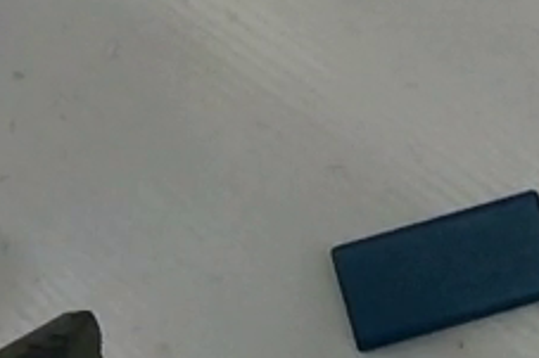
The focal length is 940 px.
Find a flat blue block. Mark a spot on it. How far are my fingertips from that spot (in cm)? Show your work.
Where the fingertips would meet: at (385, 314), depth ≈ 14.9 cm
Flat blue block: at (447, 269), depth ≈ 25.3 cm
Ahead = object depth − fingertip depth = 25.3 − 14.9 = 10.4 cm
Right of the fingertips ≈ 1.6 cm
Down from the fingertips ≈ 0.0 cm
Straight-line distance = √(ahead² + right² + down²) = √(10.4² + 1.6² + 0.0²) = 10.5 cm
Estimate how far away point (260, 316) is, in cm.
26.7
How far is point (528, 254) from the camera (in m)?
0.25
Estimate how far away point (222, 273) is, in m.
0.27
